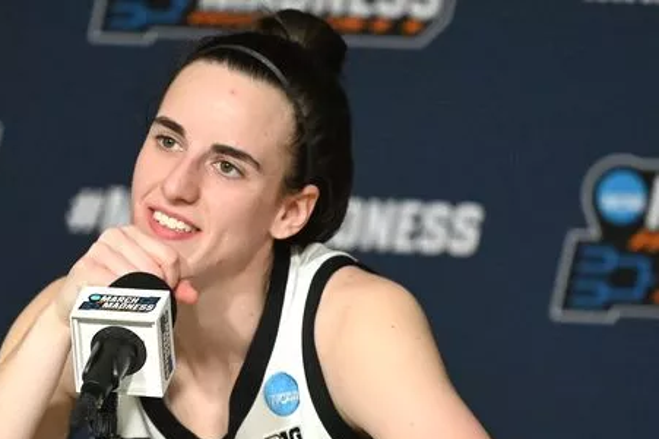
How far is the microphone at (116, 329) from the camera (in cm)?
426.5
